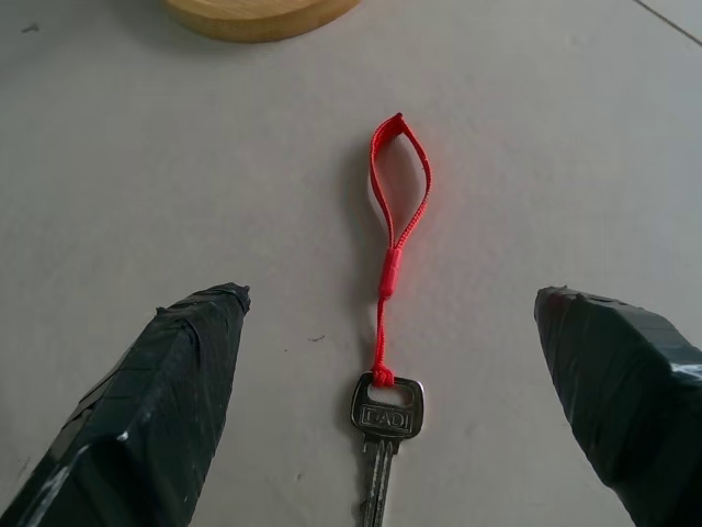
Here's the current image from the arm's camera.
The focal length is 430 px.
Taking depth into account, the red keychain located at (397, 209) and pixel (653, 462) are 12.0 cm apart.
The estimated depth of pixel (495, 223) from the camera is 16.4 cm.
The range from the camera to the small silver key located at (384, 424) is 14.5 cm.
